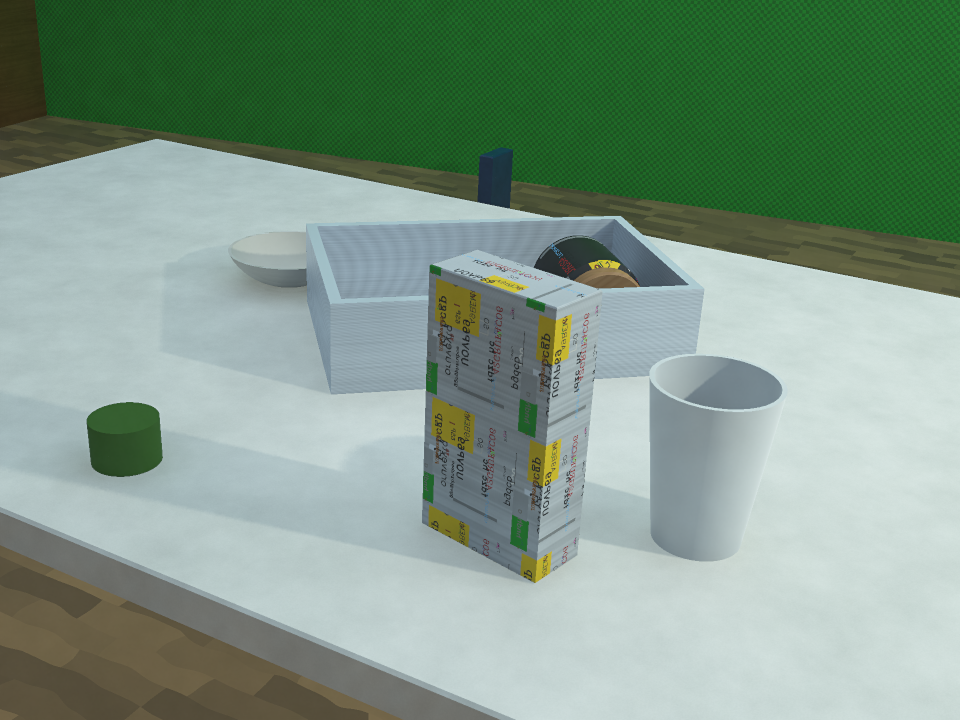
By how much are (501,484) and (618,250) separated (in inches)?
18.49

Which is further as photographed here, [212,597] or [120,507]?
[120,507]

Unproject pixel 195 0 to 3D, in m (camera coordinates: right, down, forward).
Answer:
(-1.083, -1.369, 4.308)

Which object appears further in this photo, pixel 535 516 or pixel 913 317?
pixel 913 317

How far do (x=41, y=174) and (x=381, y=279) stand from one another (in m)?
0.592

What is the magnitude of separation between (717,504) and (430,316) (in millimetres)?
201

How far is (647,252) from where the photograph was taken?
999 mm

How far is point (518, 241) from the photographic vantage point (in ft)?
3.486

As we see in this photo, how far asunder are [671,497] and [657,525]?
0.029m

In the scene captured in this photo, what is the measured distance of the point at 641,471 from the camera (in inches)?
30.85

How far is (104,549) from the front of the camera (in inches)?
26.30

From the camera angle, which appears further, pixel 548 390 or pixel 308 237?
pixel 308 237

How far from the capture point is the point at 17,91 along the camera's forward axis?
4560mm

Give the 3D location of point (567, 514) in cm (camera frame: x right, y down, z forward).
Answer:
(5.1, 9.0, 66.0)

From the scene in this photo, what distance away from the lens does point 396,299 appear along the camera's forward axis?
0.855m

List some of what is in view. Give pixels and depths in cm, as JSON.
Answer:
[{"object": "cup", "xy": [708, 450], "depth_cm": 64.5}, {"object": "cap", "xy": [124, 439], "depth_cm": 73.4}]

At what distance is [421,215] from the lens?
51.72 inches

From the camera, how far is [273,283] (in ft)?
3.483
